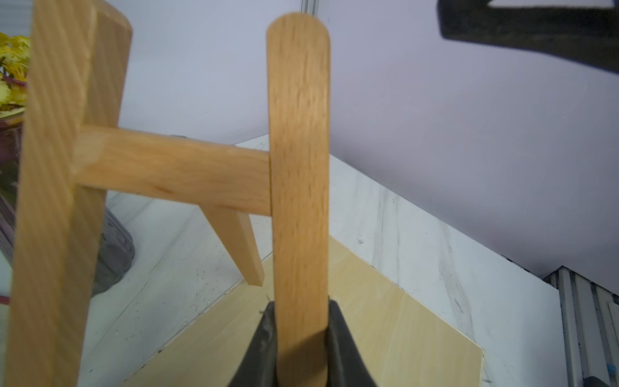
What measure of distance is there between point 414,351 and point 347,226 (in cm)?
20.4

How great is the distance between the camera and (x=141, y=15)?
14.18 inches

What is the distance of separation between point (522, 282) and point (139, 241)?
0.661m

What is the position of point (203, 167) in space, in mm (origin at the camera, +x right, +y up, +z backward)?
(-32, 7, -68)

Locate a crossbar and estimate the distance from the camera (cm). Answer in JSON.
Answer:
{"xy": [174, 173], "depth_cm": 6.8}

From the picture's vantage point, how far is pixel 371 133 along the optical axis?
0.604m

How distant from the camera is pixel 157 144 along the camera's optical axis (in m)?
0.067

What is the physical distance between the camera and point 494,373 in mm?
275

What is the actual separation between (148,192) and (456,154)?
1.886 ft

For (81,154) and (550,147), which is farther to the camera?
(550,147)

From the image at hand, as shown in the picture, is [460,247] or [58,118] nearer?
[58,118]

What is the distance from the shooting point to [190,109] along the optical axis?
48.8 centimetres

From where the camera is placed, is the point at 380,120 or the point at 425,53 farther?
the point at 380,120

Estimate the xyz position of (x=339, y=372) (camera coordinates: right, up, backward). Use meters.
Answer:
(0.010, -0.049, -0.062)

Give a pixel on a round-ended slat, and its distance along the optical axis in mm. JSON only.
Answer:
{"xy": [300, 167], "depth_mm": 66}

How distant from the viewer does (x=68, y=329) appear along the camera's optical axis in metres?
0.082

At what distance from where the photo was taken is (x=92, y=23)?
6.3 centimetres

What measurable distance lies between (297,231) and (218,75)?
0.540 metres

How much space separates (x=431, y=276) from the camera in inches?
14.66
